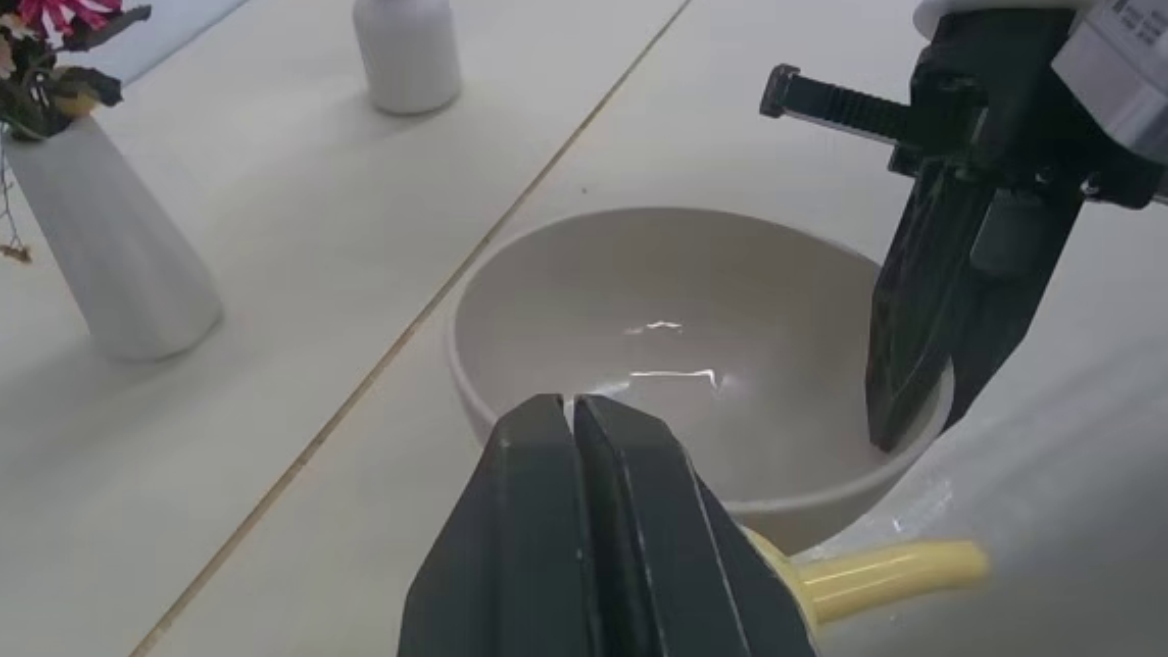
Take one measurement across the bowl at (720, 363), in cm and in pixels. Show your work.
Actual size: about 13.2 cm
Edge pixels: (474, 271), (930, 443)
Size in pixels = sqrt((930 - 474)^2 + (443 - 271)^2) = 487 px
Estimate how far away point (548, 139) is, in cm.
51.0
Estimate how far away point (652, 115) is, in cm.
51.4
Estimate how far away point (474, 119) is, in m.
0.534
